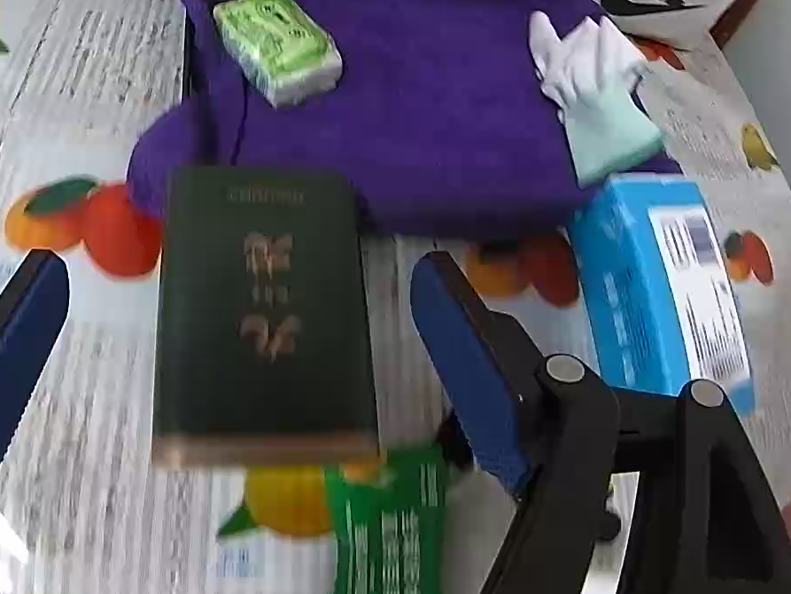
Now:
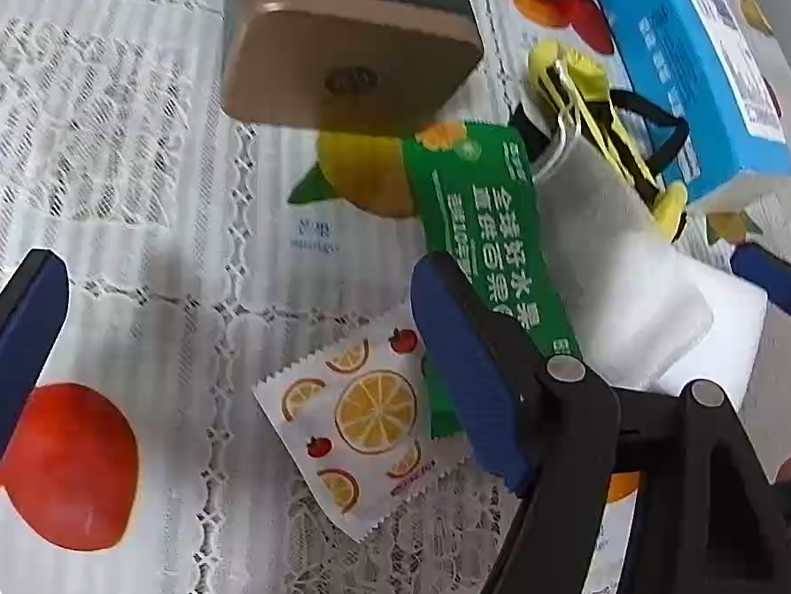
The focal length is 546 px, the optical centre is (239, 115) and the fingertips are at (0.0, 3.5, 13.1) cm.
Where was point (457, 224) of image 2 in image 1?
[360, 555]
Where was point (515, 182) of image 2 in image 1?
[425, 505]
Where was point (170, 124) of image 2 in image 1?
[117, 476]
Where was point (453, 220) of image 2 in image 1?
[357, 552]
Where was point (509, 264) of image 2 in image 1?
[405, 579]
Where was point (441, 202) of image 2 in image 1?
[349, 534]
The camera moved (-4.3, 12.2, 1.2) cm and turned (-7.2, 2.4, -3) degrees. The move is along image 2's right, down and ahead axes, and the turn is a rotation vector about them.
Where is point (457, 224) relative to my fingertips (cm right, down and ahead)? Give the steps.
Match in image 1: (360, 555)
Lens distortion: too large to triangulate
Estimated depth ~ 18.1 cm
Right of the camera ~ 7.7 cm
Down from the camera ~ 3.9 cm
From the fingertips = (right, down, depth) - fingertips = (7.7, 3.9, 18.1) - (0.0, 3.5, 13.1) = (7.7, 0.4, 5.0) cm
Between the fingers? no
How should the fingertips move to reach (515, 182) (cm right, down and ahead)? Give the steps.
Match in image 1: (425, 505)
Lens distortion: too large to triangulate
Estimated depth ~ 19.0 cm
Right of the camera ~ 10.6 cm
Down from the camera ~ 2.6 cm
From the fingertips = (right, down, depth) - fingertips = (10.6, 2.6, 19.0) - (0.0, 3.5, 13.1) = (10.6, -0.9, 5.9) cm
Between the fingers? no
